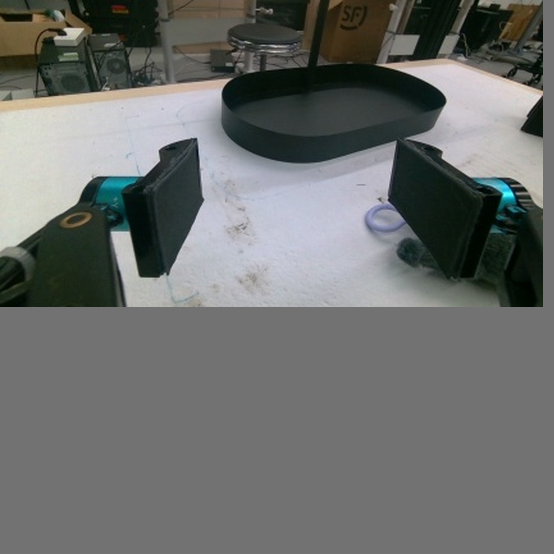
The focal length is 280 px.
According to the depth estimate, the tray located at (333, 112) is 0.3 m from the camera.
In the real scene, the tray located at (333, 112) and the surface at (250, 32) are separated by 0.9 m, point to point.
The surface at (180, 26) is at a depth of 1.6 m.
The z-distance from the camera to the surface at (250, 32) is 1.1 m.
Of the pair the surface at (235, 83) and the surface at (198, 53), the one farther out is the surface at (198, 53).
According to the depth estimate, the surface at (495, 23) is 3.3 m from the camera.
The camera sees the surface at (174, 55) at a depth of 2.2 m.
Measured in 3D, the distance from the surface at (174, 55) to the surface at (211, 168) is 2.2 m.
